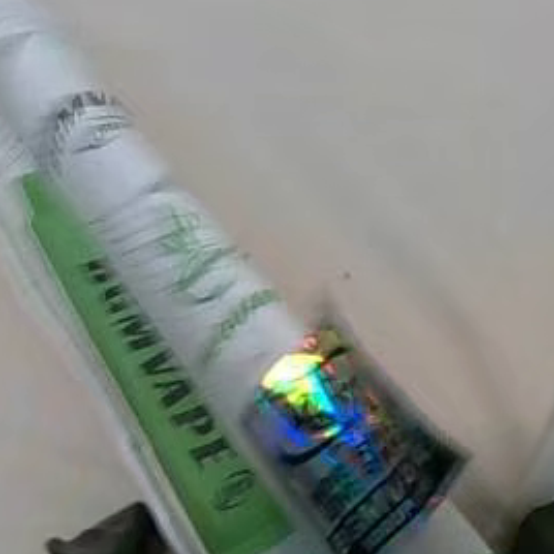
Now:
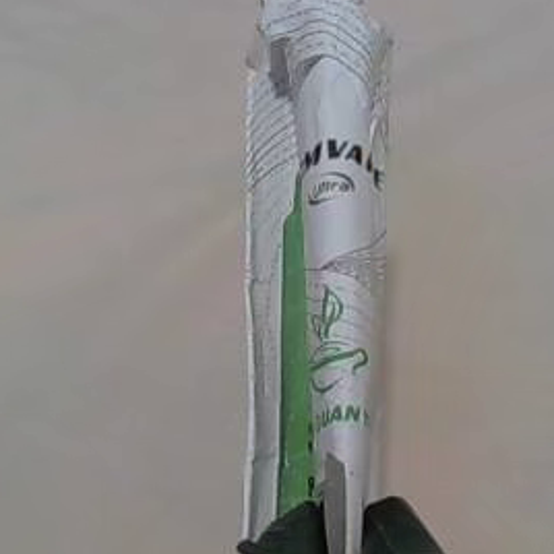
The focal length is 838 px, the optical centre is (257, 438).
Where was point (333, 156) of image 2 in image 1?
moved
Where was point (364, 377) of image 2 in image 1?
moved
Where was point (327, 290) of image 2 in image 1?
moved
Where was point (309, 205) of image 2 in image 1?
moved
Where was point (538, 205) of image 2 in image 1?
out of view
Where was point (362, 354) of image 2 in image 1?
moved
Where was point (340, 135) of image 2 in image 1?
moved
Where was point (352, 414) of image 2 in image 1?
moved
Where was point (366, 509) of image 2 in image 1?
on the gripper
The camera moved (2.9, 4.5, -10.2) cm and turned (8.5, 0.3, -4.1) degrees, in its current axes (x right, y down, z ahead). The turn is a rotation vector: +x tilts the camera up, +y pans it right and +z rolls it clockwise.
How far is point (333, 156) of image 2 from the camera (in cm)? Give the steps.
Same point in image 1: it moved, so can't triangulate
Depth by eye: about 11.6 cm
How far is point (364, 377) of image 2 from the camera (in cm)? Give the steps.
Same point in image 1: it moved, so can't triangulate
Depth by eye: about 10.1 cm
